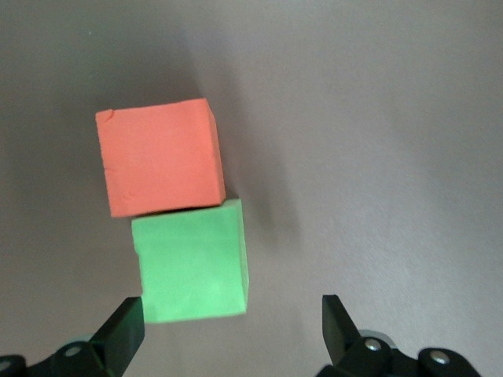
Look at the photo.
Input: From where this photo was taken, how far away is the green block at pixel (x=191, y=261)? In centimeters, please. Reply in plain English.
Output: Depth: 16.6 cm.
Input: To reach the orange block at pixel (x=159, y=167), how far do I go left or right, up or down, forward or back? In centimeters, please. Reply in plain English.
Output: About 4.0 cm to the left, 7.1 cm up and 0.7 cm forward.
Input: In the wrist view, how should the gripper be shifted to sit in line with the green block at pixel (x=191, y=261)? In centimeters, please. Reply in plain English.
Output: Adjust 2.3 cm to the left and 2.0 cm up.
